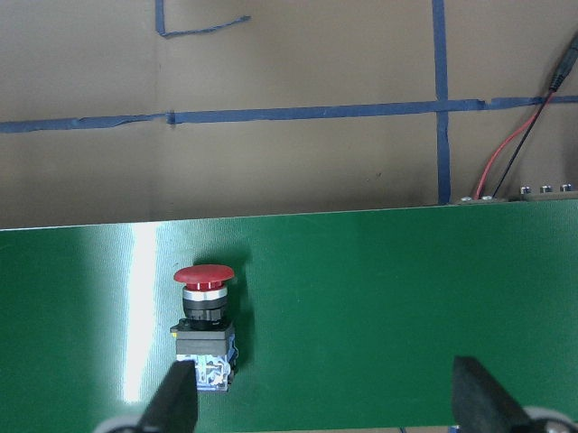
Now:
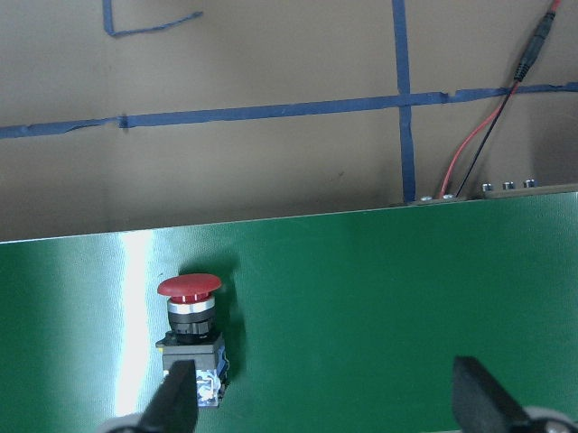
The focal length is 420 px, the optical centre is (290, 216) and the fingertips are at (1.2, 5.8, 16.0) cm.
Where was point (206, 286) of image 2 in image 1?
[219, 275]
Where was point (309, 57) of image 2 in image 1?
[351, 61]
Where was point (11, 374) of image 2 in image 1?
[33, 354]
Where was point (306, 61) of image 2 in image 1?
[349, 66]
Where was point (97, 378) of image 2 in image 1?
[112, 361]
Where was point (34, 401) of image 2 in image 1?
[52, 381]
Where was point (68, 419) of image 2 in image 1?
[82, 399]
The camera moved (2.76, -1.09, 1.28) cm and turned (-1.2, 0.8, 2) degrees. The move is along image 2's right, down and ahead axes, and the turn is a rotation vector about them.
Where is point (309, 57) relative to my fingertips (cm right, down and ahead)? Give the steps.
In image 1: (351, 61)
Lens distortion: small
With the camera's turn undone = (351, 61) rotated by (1.2, -0.8, -2) degrees = (340, 49)
Disparity in x = 340 - 309 = 31 px
Pixels from centre = 340 - 290 = 50 px
Depth = (focal length * move right - pixels from centre * move ahead) / disparity = (420 * 2.76 - 50 * 1.28) / 31 = (1159.2 - 64) / 31 = 1095.2 / 31 = 35.3 cm
Right of the camera = (x - centre x) * depth / focal length = (309 - 290) * 35.3 / 420 = 1.6 cm
Down from the camera = (y - centre y) * depth / focal length = (57 - 216) * 35.3 / 420 = -13.4 cm
From the fingertips = (right, down, depth) - fingertips = (1.6, -13.4, 35.3) - (1.2, 5.8, 16.0) = (0.4, -19.2, 19.3) cm
Is that point where the fingertips would close? no
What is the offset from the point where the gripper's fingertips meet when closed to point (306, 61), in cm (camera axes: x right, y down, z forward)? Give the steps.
In image 1: (349, 66)
Lens distortion: small
With the camera's turn undone = (349, 66) rotated by (1.2, -0.8, -2) degrees = (338, 54)
Disparity in x = 338 - 306 = 32 px
Pixels from centre = 338 - 290 = 48 px
Depth = (focal length * move right - pixels from centre * move ahead) / disparity = (420 * 2.76 - 48 * 1.28) / 32 = (1159.2 - 61.44) / 32 = 1097.76 / 32 = 34.3 cm
Right of the camera = (x - centre x) * depth / focal length = (306 - 290) * 34.3 / 420 = 1.3 cm
Down from the camera = (y - centre y) * depth / focal length = (61 - 216) * 34.3 / 420 = -12.7 cm
From the fingertips = (right, down, depth) - fingertips = (1.3, -12.7, 34.3) - (1.2, 5.8, 16.0) = (0.1, -18.5, 18.3) cm
Is that point where the fingertips would close? no
